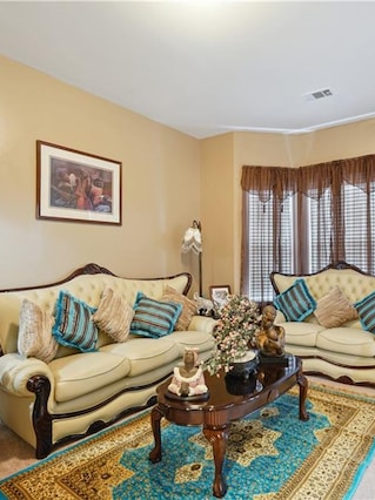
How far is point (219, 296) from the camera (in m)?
4.516
